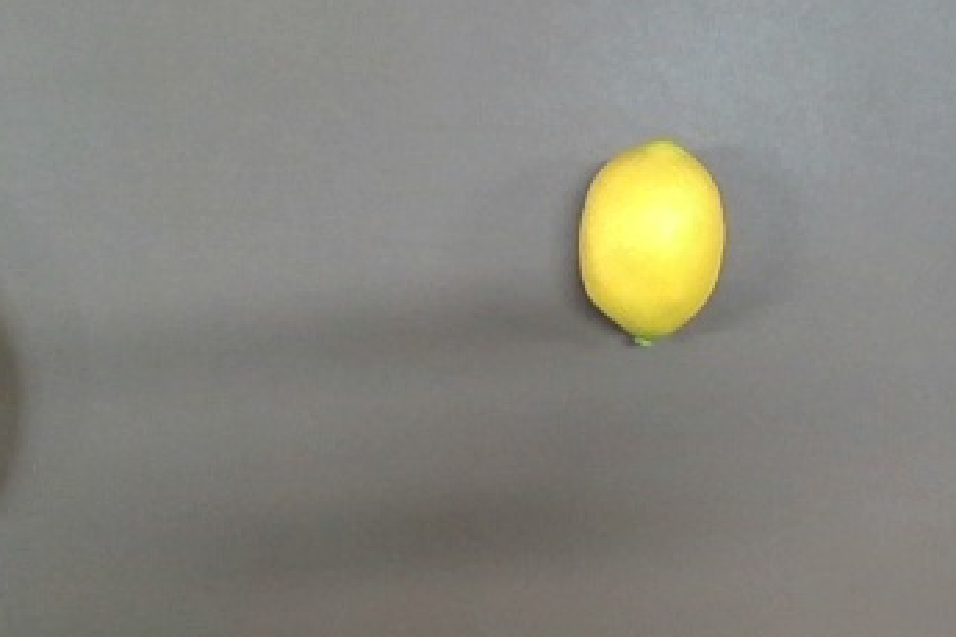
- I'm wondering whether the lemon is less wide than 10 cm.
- yes
